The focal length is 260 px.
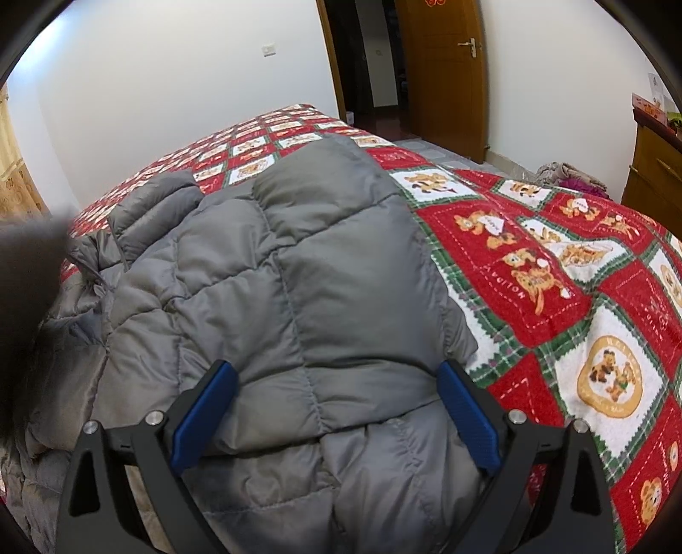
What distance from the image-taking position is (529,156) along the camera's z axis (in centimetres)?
119.1

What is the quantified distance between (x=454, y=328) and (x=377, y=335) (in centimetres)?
3.6

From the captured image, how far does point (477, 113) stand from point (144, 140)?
2.51 m

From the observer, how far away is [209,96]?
4.472 feet

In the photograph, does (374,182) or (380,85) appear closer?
(374,182)

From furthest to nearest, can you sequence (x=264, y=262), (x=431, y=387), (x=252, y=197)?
(x=252, y=197), (x=264, y=262), (x=431, y=387)

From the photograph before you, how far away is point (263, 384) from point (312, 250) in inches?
2.48

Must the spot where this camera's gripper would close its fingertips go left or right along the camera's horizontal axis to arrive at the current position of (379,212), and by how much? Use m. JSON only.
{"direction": "right", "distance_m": 0.022}

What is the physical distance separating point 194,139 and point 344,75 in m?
2.40

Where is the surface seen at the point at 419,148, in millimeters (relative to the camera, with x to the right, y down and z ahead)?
(743, -1222, 1942)

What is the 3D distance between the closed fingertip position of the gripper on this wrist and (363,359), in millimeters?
30

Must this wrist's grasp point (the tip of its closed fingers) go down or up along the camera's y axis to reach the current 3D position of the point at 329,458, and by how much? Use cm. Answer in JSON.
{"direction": "down", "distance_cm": 2.6}

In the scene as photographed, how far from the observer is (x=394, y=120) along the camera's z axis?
277.8 centimetres

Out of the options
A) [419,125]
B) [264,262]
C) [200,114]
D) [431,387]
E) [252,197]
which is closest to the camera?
[431,387]

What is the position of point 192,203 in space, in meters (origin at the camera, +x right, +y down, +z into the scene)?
(-0.156, -0.096, 0.247)

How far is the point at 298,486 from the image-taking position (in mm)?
76

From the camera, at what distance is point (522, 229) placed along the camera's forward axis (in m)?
0.18

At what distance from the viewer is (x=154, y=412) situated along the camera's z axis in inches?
2.54

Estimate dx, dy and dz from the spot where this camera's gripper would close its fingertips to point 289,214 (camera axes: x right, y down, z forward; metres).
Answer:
(-0.024, -0.077, 0.004)

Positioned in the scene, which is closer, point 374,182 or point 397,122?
point 374,182

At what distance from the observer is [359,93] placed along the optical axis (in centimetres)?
290.5

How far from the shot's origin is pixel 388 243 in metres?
0.12

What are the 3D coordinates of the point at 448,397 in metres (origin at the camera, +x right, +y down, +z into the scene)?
(0.045, 0.042, 0.090)

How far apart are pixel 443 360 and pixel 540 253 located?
0.435 ft

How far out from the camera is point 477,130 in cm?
147.4

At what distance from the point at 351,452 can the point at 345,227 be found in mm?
98

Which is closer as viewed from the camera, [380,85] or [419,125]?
[419,125]
